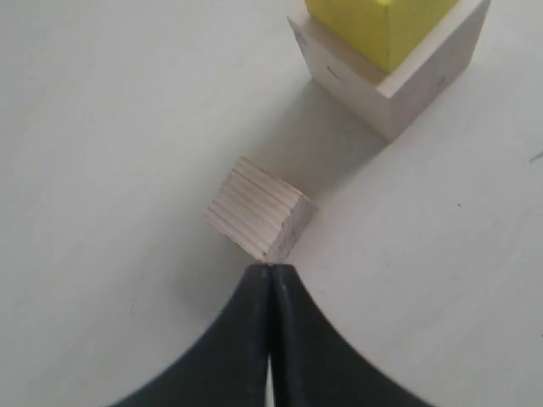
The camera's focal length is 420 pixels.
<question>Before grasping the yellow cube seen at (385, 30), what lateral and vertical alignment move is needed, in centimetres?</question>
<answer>right by 4.9 centimetres; up by 7.1 centimetres</answer>
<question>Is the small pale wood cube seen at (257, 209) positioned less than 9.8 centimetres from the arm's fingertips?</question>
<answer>nope</answer>
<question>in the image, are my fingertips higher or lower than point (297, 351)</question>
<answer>higher</answer>
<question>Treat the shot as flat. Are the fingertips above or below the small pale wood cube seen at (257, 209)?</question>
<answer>below</answer>
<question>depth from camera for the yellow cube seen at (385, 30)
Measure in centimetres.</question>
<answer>18.3 centimetres</answer>
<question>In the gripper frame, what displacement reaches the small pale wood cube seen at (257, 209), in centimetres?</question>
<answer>left by 0.9 centimetres; down by 3.4 centimetres; forward by 13.8 centimetres</answer>
